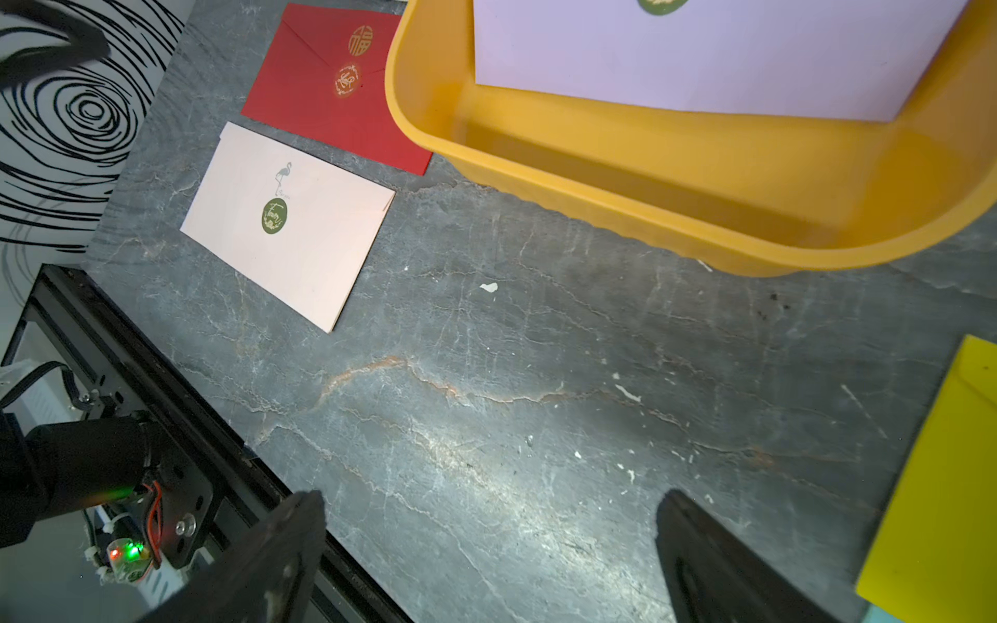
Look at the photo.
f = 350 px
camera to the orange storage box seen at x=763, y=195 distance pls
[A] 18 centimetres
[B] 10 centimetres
[A]
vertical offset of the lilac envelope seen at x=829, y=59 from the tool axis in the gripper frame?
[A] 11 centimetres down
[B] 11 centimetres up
[B]
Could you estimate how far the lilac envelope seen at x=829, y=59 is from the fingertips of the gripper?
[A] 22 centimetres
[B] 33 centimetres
[A]
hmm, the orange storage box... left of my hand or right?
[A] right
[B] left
[A]
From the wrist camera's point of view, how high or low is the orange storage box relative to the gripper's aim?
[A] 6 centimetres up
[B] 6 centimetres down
[A]
